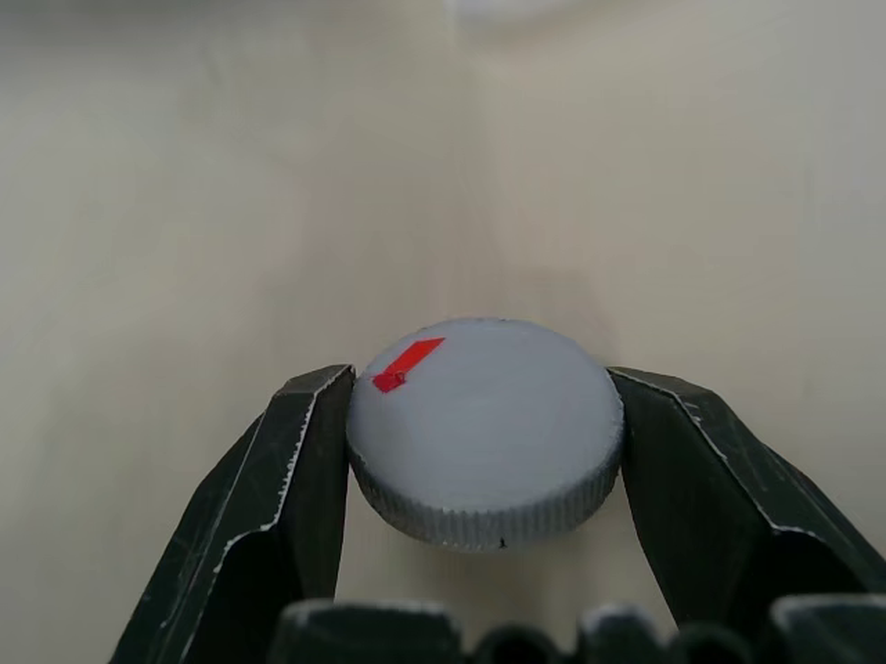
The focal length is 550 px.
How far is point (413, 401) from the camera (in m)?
0.090
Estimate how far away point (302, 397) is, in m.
0.077
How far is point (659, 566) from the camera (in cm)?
7.7
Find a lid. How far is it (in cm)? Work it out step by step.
Location: (483, 430)
Edges: (348, 435), (622, 435)
Size in pixels = 622 - 348 = 274 px
Real size ~ 4.3 cm
Depth = focal length * real size / size in pixels = 550 * 4.3 / 274 = 8.6 cm
